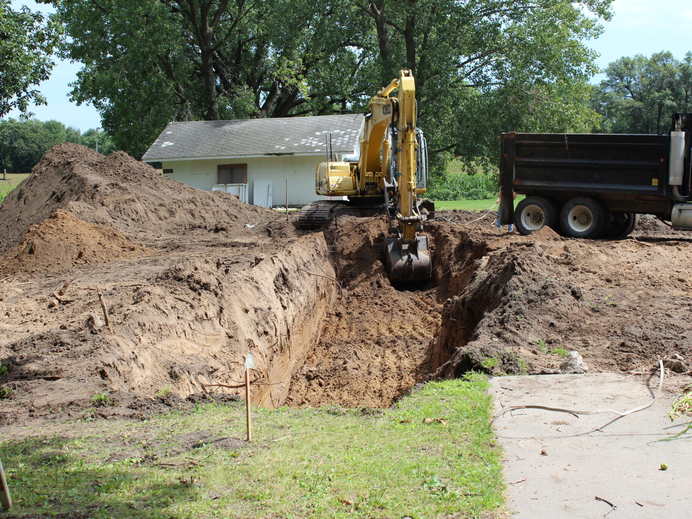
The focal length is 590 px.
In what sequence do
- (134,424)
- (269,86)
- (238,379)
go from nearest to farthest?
(134,424), (238,379), (269,86)

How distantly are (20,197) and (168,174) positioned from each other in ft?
38.6

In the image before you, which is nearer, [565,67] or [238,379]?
[238,379]

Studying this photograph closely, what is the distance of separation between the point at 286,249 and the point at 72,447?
7477mm

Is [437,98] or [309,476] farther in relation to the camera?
[437,98]

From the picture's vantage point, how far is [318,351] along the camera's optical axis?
10646 mm

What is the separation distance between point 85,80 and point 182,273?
26.2 m

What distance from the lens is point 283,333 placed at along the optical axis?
9589 mm

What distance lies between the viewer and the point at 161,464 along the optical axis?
4193mm

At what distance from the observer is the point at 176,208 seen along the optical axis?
19.6 meters

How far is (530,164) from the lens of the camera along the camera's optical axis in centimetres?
1598

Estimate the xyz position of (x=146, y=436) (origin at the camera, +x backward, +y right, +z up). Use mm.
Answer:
(-4779, -1604, -1426)

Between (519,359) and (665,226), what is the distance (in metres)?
14.1

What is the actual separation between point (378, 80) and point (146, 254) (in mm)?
19258

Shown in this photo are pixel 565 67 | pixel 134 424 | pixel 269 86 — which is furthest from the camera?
pixel 269 86

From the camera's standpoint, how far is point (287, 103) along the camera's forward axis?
3695 cm

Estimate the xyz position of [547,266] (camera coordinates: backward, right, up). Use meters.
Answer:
(-9.05, 3.10, -0.11)

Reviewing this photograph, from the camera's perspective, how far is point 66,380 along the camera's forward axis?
5896 mm

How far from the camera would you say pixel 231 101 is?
33.4 m

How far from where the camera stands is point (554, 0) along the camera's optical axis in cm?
2682

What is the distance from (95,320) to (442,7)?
25126mm

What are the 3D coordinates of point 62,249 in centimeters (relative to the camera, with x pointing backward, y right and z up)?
(-1288, -614, 22)
